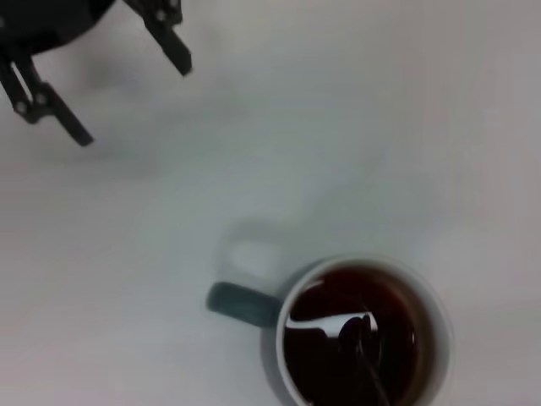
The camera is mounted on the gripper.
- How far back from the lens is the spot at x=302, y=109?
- 34.7 centimetres.
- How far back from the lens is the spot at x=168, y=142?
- 33.8 centimetres.
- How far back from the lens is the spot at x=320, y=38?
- 36.0 centimetres.
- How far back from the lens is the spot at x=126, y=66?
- 35.0 centimetres.
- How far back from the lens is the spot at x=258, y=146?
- 33.9 centimetres.
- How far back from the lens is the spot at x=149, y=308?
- 31.1 centimetres.
